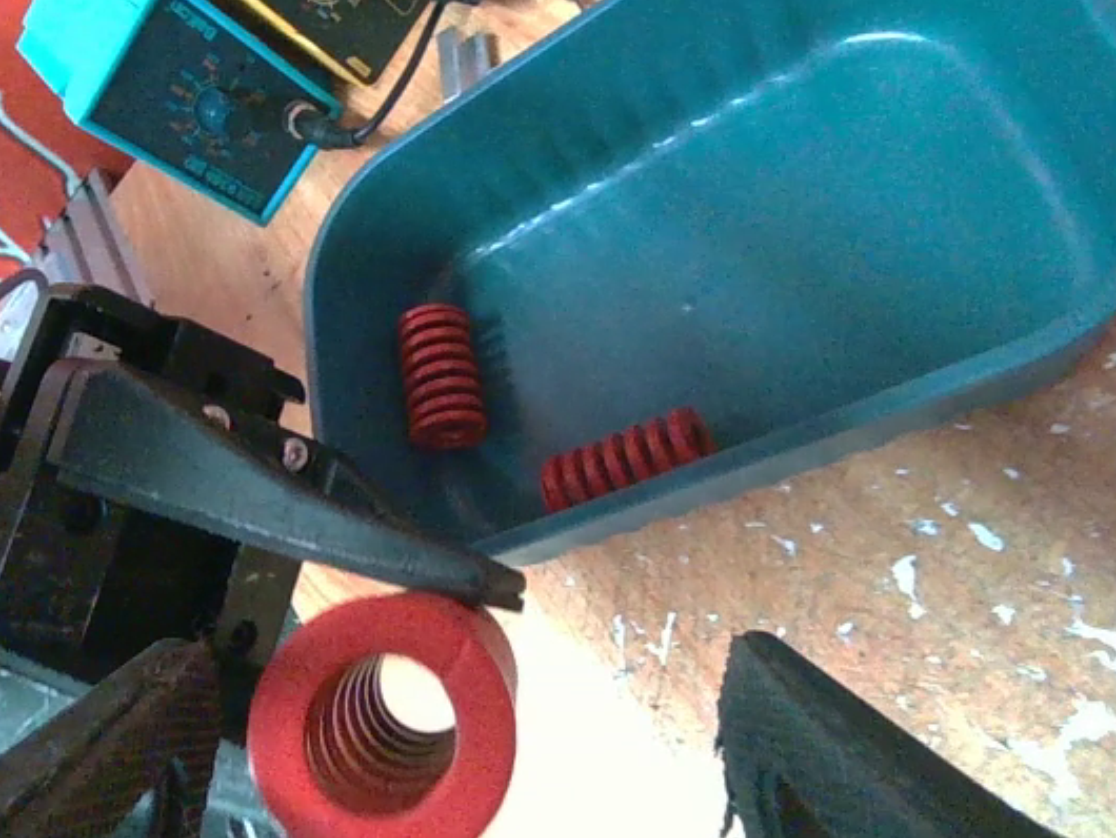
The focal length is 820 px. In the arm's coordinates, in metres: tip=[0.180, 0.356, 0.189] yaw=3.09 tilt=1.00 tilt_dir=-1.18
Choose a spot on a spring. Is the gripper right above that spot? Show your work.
Spring: at (386, 733)
Where the gripper would land: (470, 673)
Gap right in the image ≈ -0.018 m
Gap up in the image ≈ -0.006 m
Image right, in the arm's axes = (cos(yaw), sin(yaw)) = (cos(3.09), sin(3.09)) = (-0.999, 0.052)
Image up, in the arm's axes = (-sin(yaw), cos(yaw)) = (-0.052, -0.999)
Move = gap right · image right + gap up · image up = -0.018 · (-0.999, 0.052) + (-0.006) · (-0.052, -0.999) = (0.018, 0.005) m
New position = tip + move = (0.180, 0.356) + (0.018, 0.005) = (0.198, 0.361) m
Length of the move = √(0.018² + 0.005²) = 0.019 m
Lined up (within 0.02 m)? 0.019 < 0.02, so yes
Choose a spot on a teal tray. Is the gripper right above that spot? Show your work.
Teal tray: at (891, 207)
Where the gripper would land: (470, 673)
Gap right in the image ≈ 0.045 m
Gap up in the image ≈ 0.146 m
Image right, in the arm's axes = (cos(yaw), sin(yaw)) = (cos(3.09), sin(3.09)) = (-0.999, 0.052)
Image up, in the arm's axes = (-sin(yaw), cos(yaw)) = (-0.052, -0.999)
Move = gap right · image right + gap up · image up = 0.045 · (-0.999, 0.052) + 0.146 · (-0.052, -0.999) = (-0.053, -0.144) m
New position = tip + move = (0.180, 0.356) + (-0.053, -0.144) = (0.127, 0.212) m
Length of the move = √((-0.053)² + (-0.144)²) = 0.153 m
Lined up (within 0.02 m)? 0.153 ≥ 0.02, so no
